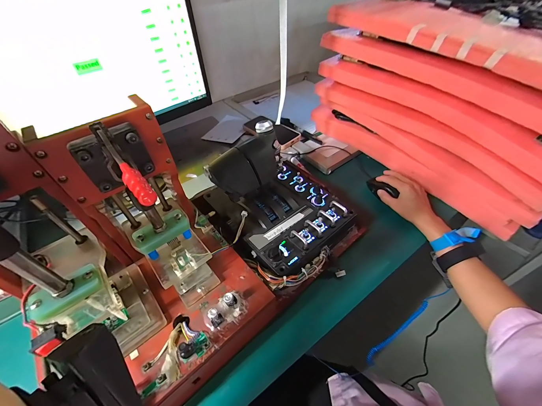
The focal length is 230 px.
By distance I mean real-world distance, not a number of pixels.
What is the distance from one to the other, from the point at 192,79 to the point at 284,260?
0.539 m

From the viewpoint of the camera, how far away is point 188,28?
1.788ft

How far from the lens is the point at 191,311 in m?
0.295

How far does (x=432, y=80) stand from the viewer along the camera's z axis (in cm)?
38.9

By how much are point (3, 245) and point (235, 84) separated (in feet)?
2.712

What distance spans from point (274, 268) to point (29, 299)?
26.5cm

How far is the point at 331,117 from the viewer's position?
622 millimetres

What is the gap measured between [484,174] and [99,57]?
0.742 m

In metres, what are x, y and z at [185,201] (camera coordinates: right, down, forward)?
(-0.125, -0.002, 0.344)

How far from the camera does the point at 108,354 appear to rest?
155 millimetres

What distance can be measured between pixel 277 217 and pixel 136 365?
0.261m

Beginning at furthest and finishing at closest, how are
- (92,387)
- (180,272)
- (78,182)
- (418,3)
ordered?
(418,3) → (180,272) → (78,182) → (92,387)

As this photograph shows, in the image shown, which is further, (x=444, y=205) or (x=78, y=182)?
(x=444, y=205)

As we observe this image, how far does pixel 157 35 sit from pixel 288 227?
50.6cm

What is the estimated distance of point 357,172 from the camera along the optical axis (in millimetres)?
574

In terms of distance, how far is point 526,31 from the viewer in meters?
0.378

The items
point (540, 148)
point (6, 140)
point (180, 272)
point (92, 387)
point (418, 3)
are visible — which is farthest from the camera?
point (418, 3)

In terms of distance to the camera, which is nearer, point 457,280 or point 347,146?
point 457,280

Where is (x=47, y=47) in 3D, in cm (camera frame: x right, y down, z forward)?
(-39.2, -27.2, 41.1)

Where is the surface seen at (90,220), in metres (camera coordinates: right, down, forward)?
(-0.207, 0.021, 0.269)

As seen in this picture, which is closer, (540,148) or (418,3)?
(540,148)

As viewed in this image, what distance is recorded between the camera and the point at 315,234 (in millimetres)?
364

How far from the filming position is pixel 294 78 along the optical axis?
3.250 ft
